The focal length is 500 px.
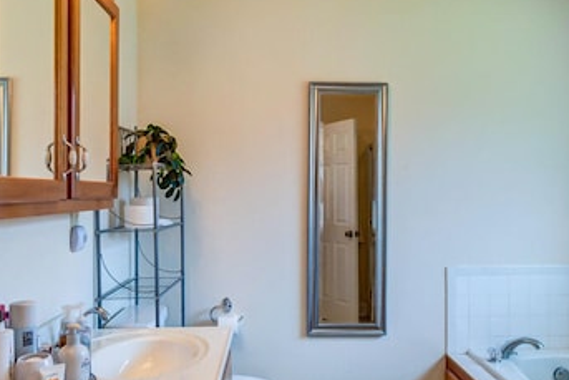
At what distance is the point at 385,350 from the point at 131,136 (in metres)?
1.75

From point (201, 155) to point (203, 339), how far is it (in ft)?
3.89

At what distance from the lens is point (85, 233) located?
1913 mm

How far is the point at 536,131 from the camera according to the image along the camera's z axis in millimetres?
2770

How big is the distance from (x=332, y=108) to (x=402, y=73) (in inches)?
17.0

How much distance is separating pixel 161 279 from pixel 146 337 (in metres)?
0.91

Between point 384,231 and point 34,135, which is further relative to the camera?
point 384,231

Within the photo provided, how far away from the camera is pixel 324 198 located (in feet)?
8.95

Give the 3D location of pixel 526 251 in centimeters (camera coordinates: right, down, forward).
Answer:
(135, 34, 279)

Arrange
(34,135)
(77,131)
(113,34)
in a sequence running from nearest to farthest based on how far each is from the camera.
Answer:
(34,135) < (77,131) < (113,34)

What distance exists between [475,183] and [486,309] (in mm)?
698

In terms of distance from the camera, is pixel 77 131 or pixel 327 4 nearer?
pixel 77 131

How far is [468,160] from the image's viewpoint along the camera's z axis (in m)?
2.77

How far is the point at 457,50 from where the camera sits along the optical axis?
274 centimetres

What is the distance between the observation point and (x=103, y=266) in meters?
2.16

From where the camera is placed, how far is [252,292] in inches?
107

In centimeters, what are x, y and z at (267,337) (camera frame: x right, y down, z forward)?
(-9, 79, 274)

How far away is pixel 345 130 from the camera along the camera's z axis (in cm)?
274

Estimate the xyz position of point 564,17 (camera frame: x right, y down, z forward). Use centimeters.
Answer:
(157, -97, 275)

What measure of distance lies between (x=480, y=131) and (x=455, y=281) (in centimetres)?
84

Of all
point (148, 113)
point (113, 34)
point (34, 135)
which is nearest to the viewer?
point (34, 135)

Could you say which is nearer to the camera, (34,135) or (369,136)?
(34,135)

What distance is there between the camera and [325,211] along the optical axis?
273 centimetres
